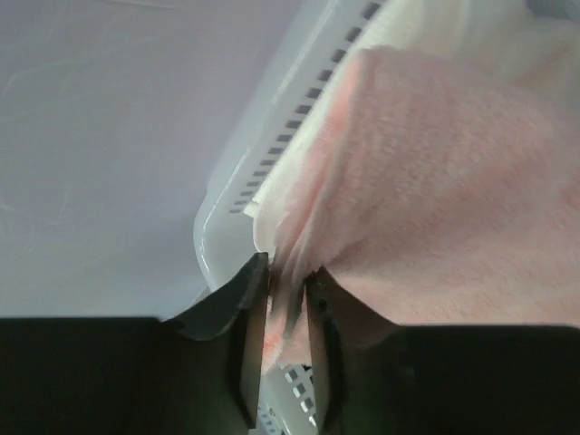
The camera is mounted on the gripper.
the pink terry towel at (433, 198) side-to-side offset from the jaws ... 5.6 centimeters right
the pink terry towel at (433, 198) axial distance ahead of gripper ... 1.1 centimeters
